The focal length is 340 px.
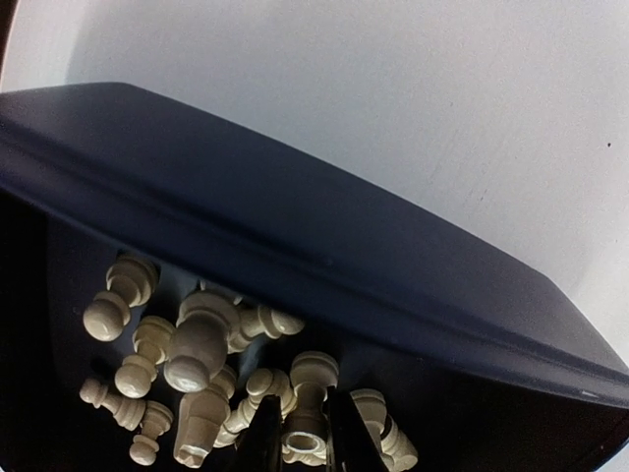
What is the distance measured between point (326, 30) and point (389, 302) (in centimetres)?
6.6

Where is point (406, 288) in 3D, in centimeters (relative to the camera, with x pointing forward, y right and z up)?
(3.8, 1.2, -0.6)

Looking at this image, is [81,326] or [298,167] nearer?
[298,167]

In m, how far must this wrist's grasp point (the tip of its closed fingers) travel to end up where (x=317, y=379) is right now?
0.011

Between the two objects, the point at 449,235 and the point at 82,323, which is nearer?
the point at 449,235

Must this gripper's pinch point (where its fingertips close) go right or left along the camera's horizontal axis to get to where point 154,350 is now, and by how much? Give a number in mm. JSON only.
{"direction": "left", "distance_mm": 47}

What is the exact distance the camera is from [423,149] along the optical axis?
0.269ft

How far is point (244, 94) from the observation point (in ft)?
0.251

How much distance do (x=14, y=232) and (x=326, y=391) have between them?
0.346 feet

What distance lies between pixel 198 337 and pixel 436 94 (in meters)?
0.079

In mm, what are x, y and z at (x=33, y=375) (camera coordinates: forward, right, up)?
(99, -112, -57)

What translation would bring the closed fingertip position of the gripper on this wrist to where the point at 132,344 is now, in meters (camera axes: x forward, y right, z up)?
(0.016, -0.064, 0.012)

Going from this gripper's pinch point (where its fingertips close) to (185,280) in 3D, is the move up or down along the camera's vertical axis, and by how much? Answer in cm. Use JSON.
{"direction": "up", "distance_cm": 3.9}

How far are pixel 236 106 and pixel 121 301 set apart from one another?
58 millimetres

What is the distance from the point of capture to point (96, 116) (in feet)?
0.143

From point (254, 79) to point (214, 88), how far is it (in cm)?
1.0

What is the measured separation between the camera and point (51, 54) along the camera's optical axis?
0.224 feet

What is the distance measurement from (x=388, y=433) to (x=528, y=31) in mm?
140

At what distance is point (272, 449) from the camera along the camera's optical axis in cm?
6.8

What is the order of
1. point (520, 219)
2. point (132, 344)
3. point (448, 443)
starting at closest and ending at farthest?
point (520, 219), point (132, 344), point (448, 443)

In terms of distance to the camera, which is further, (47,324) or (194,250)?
(47,324)

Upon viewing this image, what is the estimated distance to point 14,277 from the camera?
0.250 feet

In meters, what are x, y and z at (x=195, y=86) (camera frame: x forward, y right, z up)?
(0.075, -0.028, 0.037)

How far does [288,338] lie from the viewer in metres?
0.106

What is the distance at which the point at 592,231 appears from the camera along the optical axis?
9.1 cm

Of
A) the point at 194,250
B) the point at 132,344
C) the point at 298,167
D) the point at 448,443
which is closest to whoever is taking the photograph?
the point at 194,250

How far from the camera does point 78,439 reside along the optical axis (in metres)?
0.128
